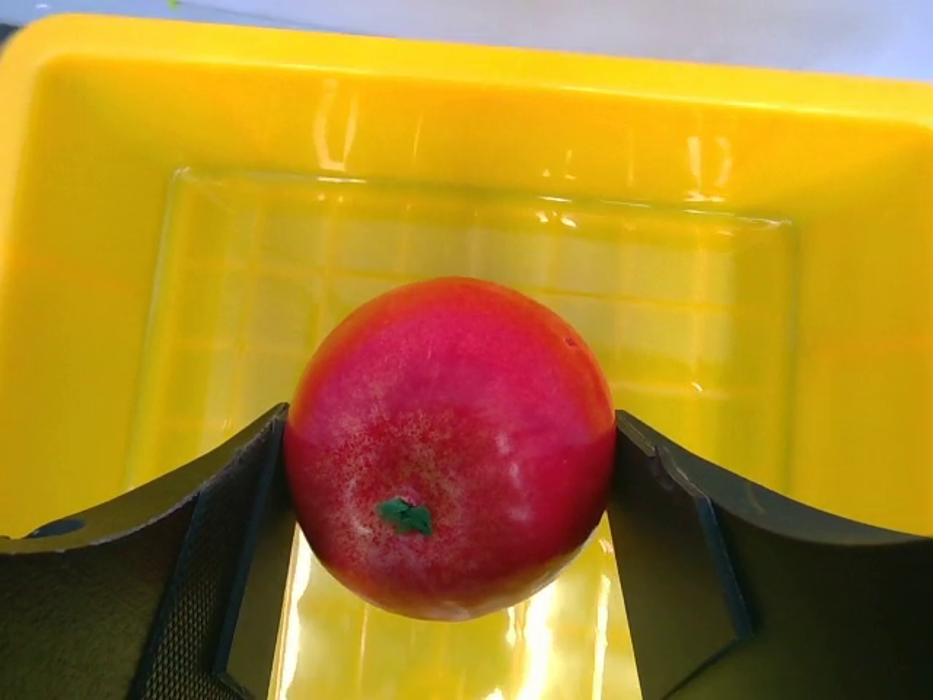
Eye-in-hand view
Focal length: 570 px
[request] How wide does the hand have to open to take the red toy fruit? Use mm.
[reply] I'd say 65 mm.
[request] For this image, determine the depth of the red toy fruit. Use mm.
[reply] Its depth is about 99 mm.
